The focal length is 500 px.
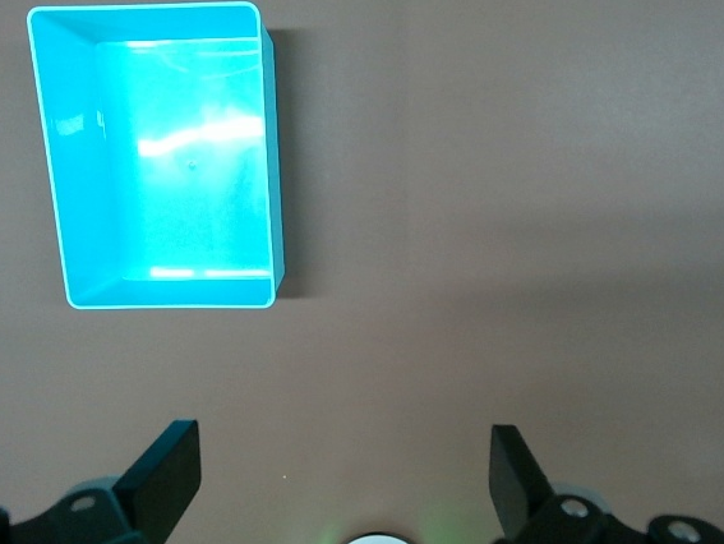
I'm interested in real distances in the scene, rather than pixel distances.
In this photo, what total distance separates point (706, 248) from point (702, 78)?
210 millimetres

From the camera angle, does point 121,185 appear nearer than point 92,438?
Yes

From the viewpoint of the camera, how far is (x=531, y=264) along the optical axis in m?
0.634

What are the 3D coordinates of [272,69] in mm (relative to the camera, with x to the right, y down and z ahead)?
(-105, -239, 583)

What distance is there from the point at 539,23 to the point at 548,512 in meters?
0.607

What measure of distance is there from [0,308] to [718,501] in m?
1.038

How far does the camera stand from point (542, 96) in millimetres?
591

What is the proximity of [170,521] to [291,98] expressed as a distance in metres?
0.550

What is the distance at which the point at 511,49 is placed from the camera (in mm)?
581

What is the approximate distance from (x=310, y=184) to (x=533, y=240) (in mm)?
292

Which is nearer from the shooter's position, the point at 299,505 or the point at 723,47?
the point at 723,47

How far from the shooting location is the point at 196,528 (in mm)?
740

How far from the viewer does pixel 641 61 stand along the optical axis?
0.576m

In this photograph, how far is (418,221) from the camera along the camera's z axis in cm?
63.0

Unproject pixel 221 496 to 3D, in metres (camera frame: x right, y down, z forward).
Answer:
(-0.204, 0.326, 0.727)

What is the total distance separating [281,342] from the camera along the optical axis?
67.3cm

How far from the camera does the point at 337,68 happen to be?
0.596 meters

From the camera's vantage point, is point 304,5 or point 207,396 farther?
point 207,396

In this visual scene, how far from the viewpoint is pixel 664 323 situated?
64.1cm

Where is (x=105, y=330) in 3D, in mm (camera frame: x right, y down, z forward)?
(-349, 79, 682)

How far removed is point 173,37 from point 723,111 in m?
0.671
